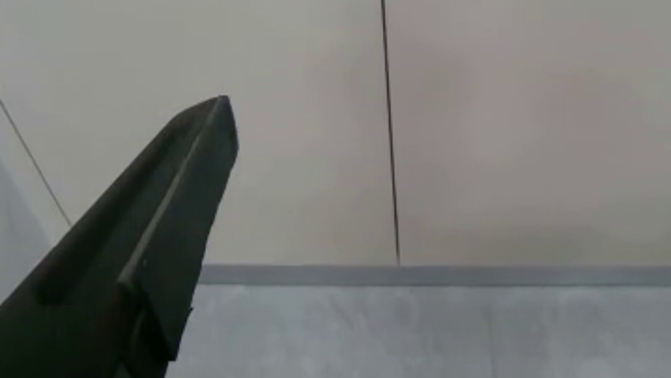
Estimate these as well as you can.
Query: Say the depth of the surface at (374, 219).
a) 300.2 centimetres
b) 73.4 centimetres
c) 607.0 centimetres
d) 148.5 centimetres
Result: b
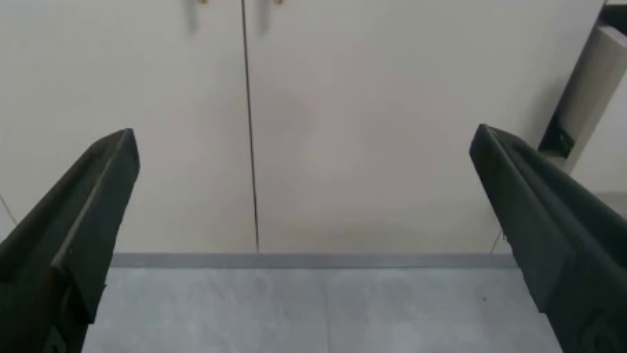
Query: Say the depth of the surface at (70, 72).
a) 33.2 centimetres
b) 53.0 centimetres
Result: b
